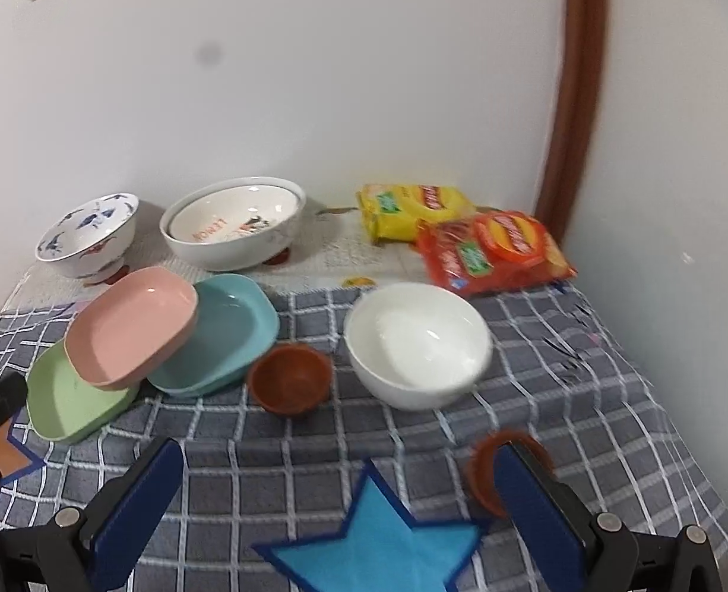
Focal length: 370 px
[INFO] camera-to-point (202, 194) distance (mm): 509
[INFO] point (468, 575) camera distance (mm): 196
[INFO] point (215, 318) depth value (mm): 382
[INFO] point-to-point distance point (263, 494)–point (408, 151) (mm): 522
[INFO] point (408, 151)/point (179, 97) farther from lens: point (408, 151)
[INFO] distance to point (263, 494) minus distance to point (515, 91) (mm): -269
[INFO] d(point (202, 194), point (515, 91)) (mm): 532
